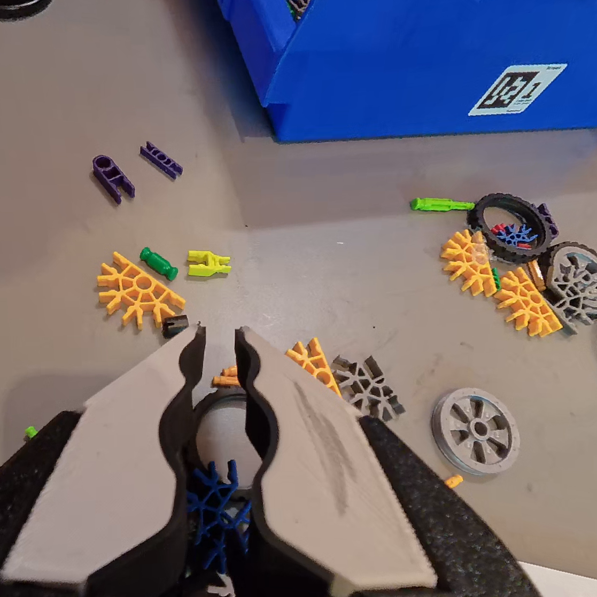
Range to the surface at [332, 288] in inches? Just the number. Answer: 8.6
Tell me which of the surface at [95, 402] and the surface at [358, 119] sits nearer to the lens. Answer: surface at [95, 402]
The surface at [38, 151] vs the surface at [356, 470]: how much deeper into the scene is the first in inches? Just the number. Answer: 4.8
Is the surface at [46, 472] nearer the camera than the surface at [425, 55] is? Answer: Yes
